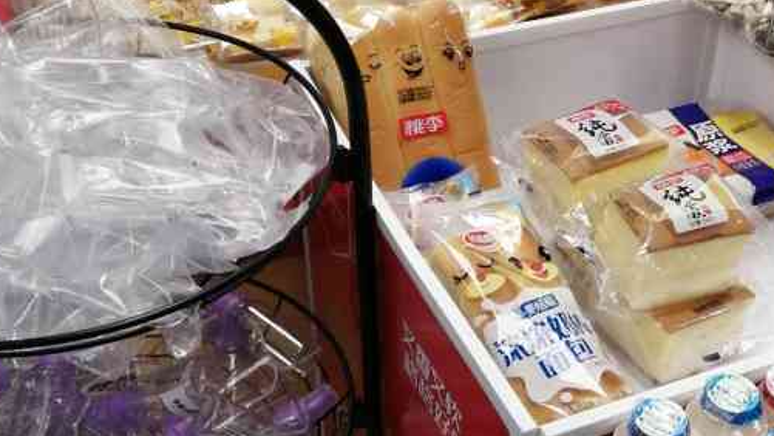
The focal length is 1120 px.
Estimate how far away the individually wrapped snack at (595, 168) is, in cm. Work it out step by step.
Opposite edges: (528, 192), (658, 128)
True size: about 11.4 cm
Apparent size = sqrt((658 - 528)^2 + (192 - 128)^2) = 145 px
Depth = focal length * true size / apparent size = 1120 * 11.4 / 145 = 88.1 cm
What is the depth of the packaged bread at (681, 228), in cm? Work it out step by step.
Opposite edges: (600, 266), (752, 208)
True size: about 11.8 cm
Apparent size = sqrt((752 - 600)^2 + (266 - 208)^2) = 163 px
Depth = focal length * true size / apparent size = 1120 * 11.8 / 163 = 81.1 cm
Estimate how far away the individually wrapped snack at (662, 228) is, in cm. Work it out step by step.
Opposite edges: (598, 265), (752, 209)
True size: about 11.9 cm
Apparent size = sqrt((752 - 598)^2 + (265 - 209)^2) = 164 px
Depth = focal length * true size / apparent size = 1120 * 11.9 / 164 = 81.3 cm
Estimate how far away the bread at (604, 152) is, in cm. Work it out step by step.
Opposite edges: (527, 189), (659, 129)
True size: about 11.3 cm
Apparent size = sqrt((659 - 527)^2 + (189 - 129)^2) = 145 px
Depth = focal length * true size / apparent size = 1120 * 11.3 / 145 = 87.3 cm
